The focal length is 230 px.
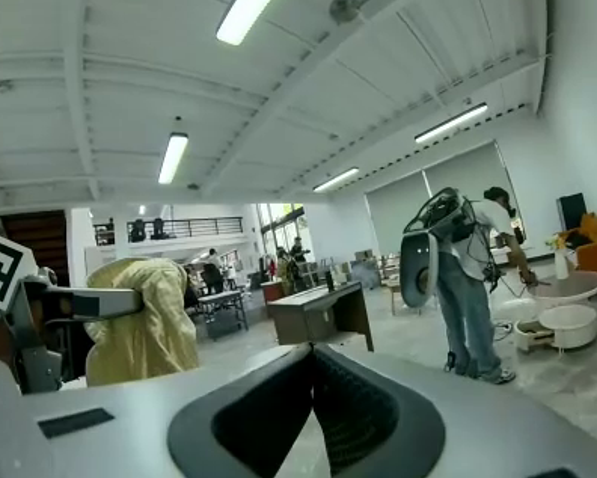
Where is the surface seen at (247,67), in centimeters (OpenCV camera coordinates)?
(-49.2, -158.4, 180.2)

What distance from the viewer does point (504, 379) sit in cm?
95.3

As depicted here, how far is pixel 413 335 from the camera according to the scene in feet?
7.087

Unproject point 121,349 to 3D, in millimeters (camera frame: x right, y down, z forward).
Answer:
(-188, 115, 197)

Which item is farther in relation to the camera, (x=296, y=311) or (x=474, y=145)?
(x=474, y=145)

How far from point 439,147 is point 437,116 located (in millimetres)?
1033

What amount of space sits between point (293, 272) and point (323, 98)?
110.91 inches

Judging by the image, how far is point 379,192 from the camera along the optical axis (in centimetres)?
476.5

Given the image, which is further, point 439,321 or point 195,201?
point 195,201

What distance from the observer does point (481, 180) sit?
345.0 cm

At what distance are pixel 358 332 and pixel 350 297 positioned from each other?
1.222 ft

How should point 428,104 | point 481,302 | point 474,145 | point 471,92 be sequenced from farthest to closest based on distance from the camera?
point 474,145, point 428,104, point 471,92, point 481,302

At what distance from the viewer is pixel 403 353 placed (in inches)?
73.05

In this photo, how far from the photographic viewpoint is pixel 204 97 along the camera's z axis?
6.737ft

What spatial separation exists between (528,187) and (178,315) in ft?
16.456

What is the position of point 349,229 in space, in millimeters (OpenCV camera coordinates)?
(1145, -206, 5071)

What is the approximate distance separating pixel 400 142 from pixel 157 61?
3765 millimetres

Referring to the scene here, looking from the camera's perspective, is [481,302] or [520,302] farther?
[520,302]

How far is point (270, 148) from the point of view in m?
3.409

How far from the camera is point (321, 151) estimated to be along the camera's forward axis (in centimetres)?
382.1

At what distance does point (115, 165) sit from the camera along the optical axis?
8.912 feet

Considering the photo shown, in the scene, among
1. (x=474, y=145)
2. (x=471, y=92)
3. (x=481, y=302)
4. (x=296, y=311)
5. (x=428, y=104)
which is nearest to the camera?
(x=481, y=302)

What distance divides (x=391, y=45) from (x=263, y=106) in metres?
1.498
